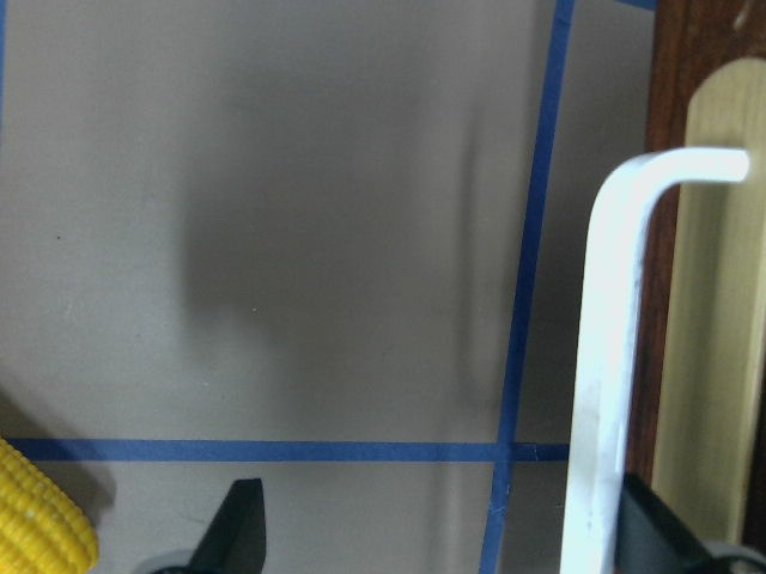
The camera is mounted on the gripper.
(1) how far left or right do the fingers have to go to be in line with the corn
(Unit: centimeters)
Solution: 14.0 cm to the left or so.
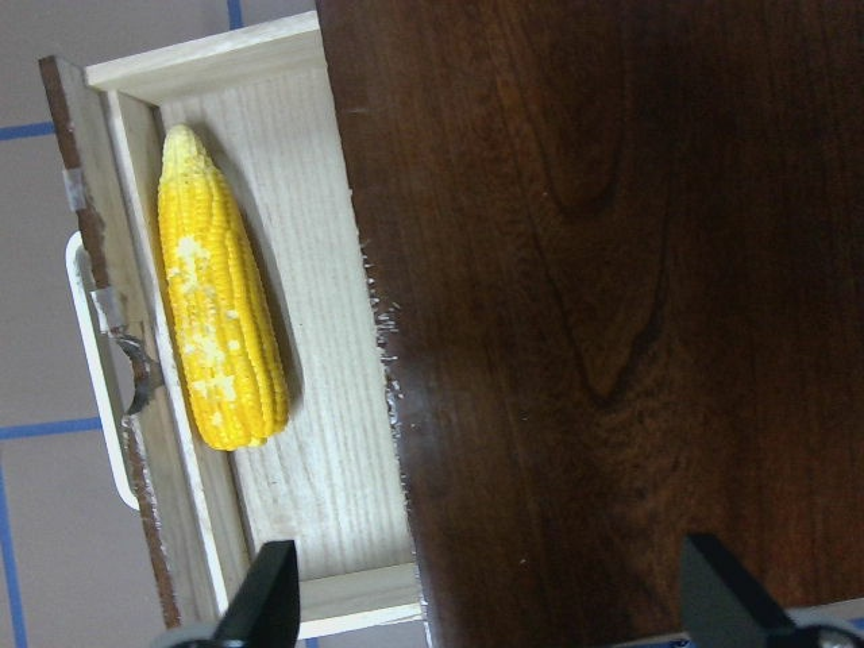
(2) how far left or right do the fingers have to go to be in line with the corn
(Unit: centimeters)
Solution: 12.7 cm to the left or so.
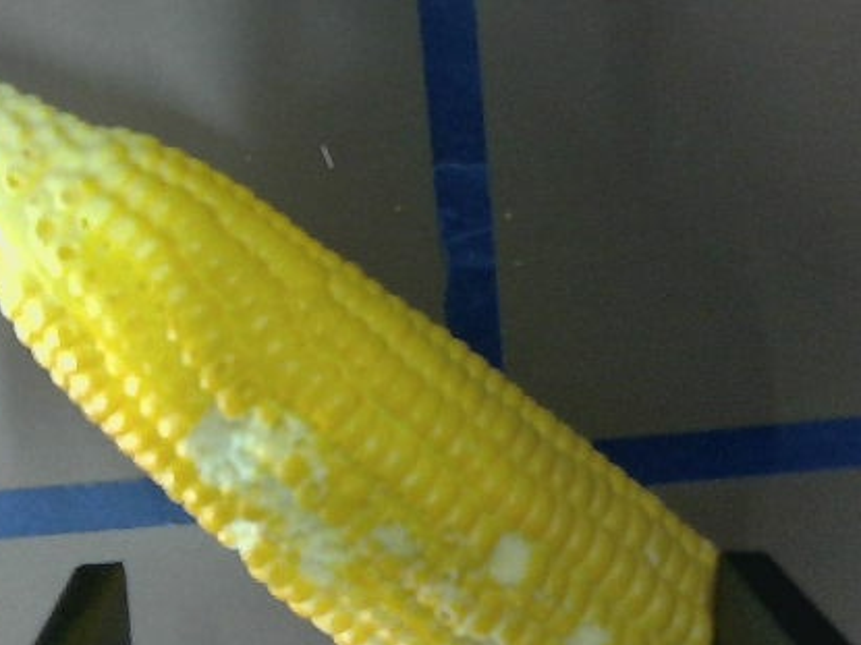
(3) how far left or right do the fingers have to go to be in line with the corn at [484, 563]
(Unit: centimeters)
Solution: 0.8 cm to the right or so.
